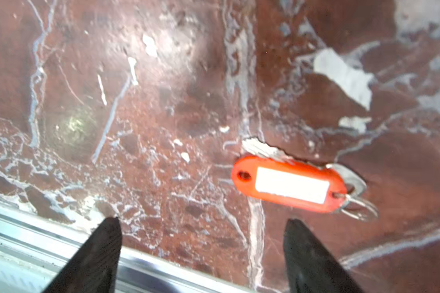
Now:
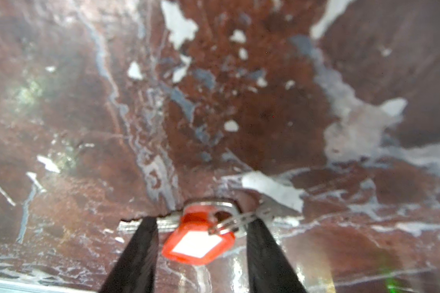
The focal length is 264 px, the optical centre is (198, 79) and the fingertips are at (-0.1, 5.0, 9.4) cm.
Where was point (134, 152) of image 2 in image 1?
[224, 26]
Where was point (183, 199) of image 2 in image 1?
[256, 91]
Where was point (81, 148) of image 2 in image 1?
[181, 24]
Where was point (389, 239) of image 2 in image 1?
out of view
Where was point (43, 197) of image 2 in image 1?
[132, 91]
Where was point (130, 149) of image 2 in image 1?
[221, 23]
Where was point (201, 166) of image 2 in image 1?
[279, 42]
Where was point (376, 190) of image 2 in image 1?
out of view
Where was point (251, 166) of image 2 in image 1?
[324, 41]
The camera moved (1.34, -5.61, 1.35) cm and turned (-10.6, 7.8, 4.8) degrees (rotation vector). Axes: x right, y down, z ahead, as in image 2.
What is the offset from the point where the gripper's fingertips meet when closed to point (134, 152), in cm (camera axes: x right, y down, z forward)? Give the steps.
Same point in image 1: (224, 26)
Lens distortion: small
With the camera's turn undone = (224, 26) rotated by (10.6, -7.8, -4.8) degrees = (181, -28)
Parallax in y = -28 - 152 = -180 px
Pixels from centre = -28 - 79 = -107 px
Depth = (focal length * move down - pixels from centre * move ahead) / parallax = (264 * (-5.61) - (-107) * 1.35) / (-180) = (-1481.04 - (-144.45)) / (-180) = -1336.59 / (-180) = 7.4 cm
Right of the camera: about -1.8 cm
Down from the camera: about 1.9 cm
Offset = (right, down, depth) - fingertips = (-1.8, 1.9, 7.4) - (-0.1, 5.0, 9.4) = (-1.7, -3.1, -2.0) cm
Is that point where the fingertips would close? no
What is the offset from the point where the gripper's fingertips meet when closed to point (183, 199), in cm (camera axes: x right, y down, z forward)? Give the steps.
Same point in image 1: (256, 91)
Lens distortion: small
With the camera's turn undone = (256, 91) rotated by (10.6, -7.8, -4.8) degrees = (218, 39)
Parallax in y = 39 - 199 = -160 px
Pixels from centre = 39 - 79 = -40 px
Depth = (focal length * move down - pixels from centre * move ahead) / parallax = (264 * (-5.61) - (-40) * 1.35) / (-160) = (-1481.04 - (-54)) / (-160) = -1427.04 / (-160) = 8.9 cm
Right of the camera: about -0.5 cm
Down from the camera: about 3.8 cm
Offset = (right, down, depth) - fingertips = (-0.5, 3.8, 8.9) - (-0.1, 5.0, 9.4) = (-0.4, -1.2, -0.5) cm
Is that point where the fingertips would close? maybe
